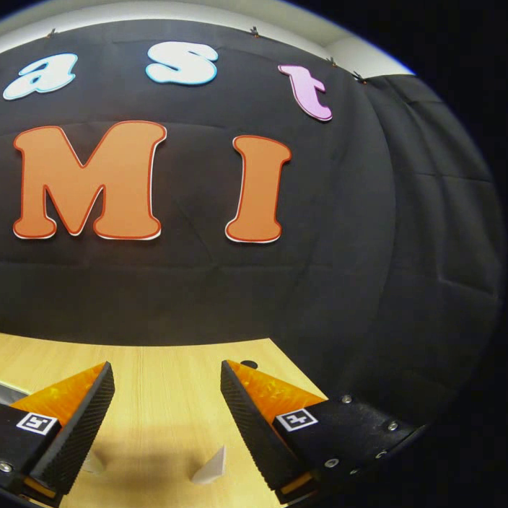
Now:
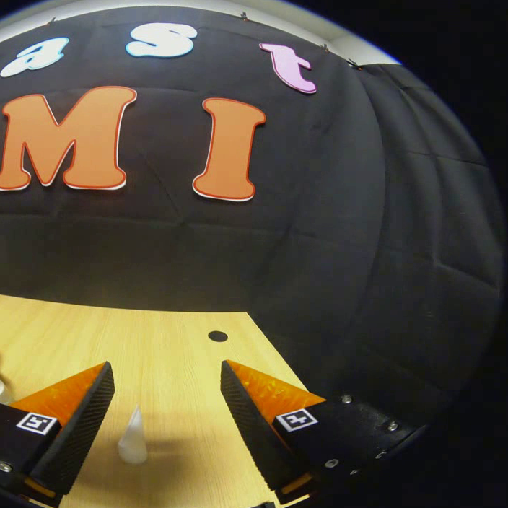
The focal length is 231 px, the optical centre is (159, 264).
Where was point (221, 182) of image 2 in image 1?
[251, 225]
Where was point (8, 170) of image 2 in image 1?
[29, 216]
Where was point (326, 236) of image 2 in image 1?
[342, 265]
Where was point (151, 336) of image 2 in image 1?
[190, 374]
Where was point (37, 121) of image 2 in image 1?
[57, 160]
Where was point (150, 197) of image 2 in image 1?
[184, 243]
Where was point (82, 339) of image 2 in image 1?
[126, 383]
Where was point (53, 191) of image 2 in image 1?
[82, 240]
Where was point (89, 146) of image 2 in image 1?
[119, 192]
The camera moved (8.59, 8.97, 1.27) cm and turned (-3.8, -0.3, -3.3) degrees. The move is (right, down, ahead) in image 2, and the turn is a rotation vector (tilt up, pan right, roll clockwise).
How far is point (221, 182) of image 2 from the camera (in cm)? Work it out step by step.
In image 1: (251, 225)
Lens distortion: too large to triangulate
Estimated depth ≈ 50.6 cm
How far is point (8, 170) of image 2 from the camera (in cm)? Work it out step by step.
In image 1: (29, 216)
Lens distortion: too large to triangulate
Estimated depth ≈ 44.8 cm
